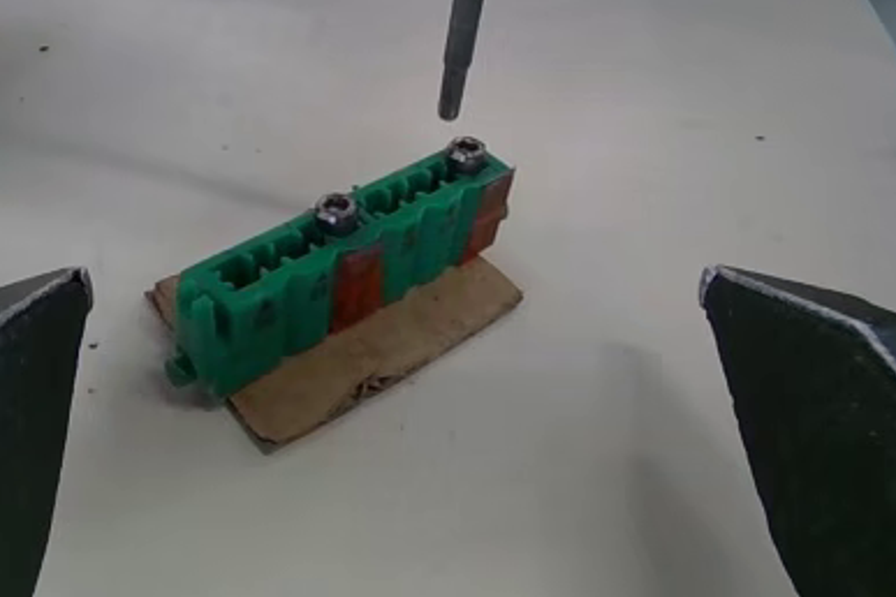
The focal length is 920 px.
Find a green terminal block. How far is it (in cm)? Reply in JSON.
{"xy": [269, 297], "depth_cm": 10.0}
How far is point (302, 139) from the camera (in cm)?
14.5
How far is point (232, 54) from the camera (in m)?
0.16
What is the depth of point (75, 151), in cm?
13.8
